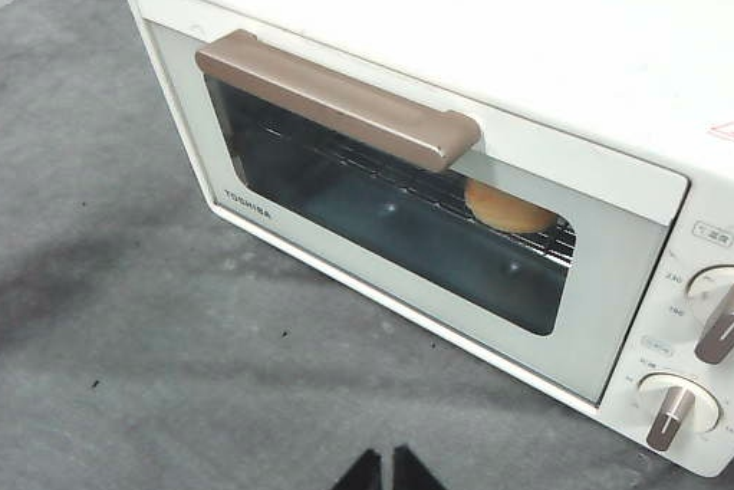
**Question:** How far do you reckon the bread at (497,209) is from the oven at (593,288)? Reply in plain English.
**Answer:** The distance separating the bread at (497,209) and the oven at (593,288) is roughly 74 mm.

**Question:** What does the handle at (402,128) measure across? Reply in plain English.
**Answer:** The estimated width of the handle at (402,128) is 23 mm.

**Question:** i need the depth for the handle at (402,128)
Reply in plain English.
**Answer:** The distance between the lens and the handle at (402,128) is 249 mm.

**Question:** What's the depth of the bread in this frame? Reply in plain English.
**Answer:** The distance between the lens and the bread is 334 mm.

